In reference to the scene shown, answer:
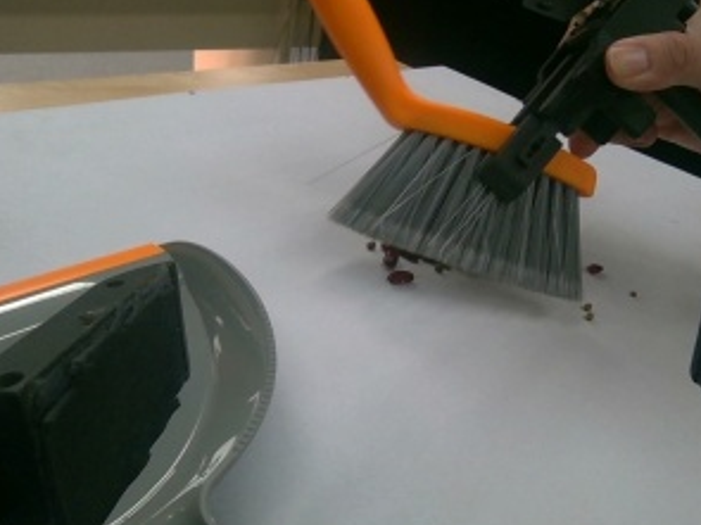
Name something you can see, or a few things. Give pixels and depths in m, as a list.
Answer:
- grey bristles [464, 212]: 0.262 m

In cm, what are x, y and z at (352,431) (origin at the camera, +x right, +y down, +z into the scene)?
(0.1, 6.7, 20.5)

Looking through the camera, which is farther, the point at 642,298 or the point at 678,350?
the point at 642,298

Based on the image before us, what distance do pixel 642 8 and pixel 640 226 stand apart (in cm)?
23.2

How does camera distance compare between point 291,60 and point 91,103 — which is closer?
point 91,103

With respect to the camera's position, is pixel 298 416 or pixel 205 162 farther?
pixel 205 162

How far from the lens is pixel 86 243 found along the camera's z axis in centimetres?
27.0

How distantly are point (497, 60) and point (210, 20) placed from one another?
938mm

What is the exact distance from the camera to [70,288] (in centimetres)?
23.8

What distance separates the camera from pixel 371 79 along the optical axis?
0.256m

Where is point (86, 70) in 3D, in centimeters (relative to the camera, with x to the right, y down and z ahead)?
(-73.1, -53.6, 148.9)

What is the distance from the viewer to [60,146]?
0.346 metres

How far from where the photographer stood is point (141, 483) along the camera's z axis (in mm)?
173

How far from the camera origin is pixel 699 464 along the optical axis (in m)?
0.219

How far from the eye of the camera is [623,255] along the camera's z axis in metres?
0.367

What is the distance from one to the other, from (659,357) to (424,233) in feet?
0.499

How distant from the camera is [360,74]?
0.258 metres
